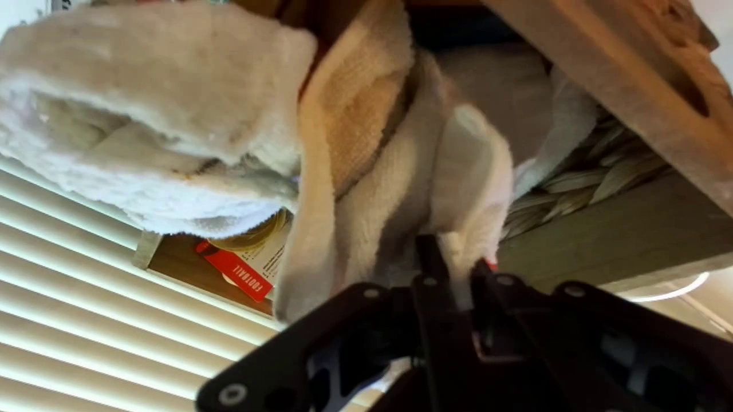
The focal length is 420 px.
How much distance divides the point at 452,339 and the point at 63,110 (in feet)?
0.358

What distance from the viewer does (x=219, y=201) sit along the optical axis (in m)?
0.135

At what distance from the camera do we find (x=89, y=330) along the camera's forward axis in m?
0.335

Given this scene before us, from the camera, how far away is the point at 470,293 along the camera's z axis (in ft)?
0.446

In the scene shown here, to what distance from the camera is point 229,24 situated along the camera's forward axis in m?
0.103

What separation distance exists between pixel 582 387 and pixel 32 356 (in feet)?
1.244

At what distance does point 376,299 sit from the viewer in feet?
0.385

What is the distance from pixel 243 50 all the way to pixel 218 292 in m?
0.258

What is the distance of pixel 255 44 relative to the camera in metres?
0.105

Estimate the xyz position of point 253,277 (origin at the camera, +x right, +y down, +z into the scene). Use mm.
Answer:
(-92, 54, 331)

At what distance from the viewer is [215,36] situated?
0.332ft

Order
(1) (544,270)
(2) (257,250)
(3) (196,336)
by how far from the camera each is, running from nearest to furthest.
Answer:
(1) (544,270) < (2) (257,250) < (3) (196,336)

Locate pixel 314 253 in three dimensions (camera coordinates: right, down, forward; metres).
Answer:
(-0.016, 0.013, 0.124)

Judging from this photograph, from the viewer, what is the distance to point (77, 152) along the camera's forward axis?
0.112 m

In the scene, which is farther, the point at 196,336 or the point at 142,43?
the point at 196,336

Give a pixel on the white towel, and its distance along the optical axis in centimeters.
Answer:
(383,172), 13.8 centimeters

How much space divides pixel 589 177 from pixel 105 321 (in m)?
0.370

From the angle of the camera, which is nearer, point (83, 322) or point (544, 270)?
point (544, 270)
